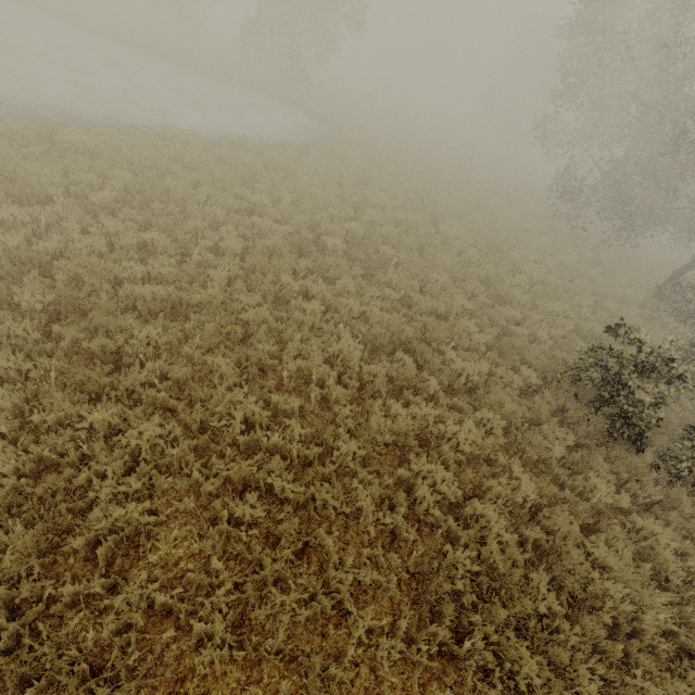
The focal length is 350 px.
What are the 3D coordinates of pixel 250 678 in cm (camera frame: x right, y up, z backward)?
(-99, -337, -354)

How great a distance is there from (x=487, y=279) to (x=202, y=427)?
34.9ft

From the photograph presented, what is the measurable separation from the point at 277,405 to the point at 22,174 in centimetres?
776

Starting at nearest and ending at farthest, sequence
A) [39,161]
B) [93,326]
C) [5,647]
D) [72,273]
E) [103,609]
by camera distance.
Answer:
[5,647]
[103,609]
[93,326]
[72,273]
[39,161]

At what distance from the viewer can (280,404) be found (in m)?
5.70

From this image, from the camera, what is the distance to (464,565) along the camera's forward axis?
5.04 meters

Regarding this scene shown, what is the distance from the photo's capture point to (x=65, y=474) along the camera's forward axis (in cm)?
391

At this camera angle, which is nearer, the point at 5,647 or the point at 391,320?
the point at 5,647

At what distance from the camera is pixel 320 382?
21.9 ft

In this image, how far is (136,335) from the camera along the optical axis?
565cm

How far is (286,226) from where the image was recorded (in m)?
9.93

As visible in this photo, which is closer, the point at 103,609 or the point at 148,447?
the point at 103,609

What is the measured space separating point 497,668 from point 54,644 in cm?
444

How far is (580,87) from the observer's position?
19.3 m

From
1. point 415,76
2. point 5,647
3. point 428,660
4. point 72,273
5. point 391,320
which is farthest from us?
point 415,76

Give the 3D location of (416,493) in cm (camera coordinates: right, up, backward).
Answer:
(102, -215, -512)

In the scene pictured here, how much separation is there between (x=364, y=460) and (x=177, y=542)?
286cm

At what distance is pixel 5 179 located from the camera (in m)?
7.83

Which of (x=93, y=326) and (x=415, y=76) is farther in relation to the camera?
(x=415, y=76)

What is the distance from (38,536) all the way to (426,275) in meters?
10.3

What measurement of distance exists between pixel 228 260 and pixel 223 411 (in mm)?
4298

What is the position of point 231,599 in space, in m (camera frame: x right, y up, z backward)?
(-1.31, -2.87, -3.95)

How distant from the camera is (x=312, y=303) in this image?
7566 mm
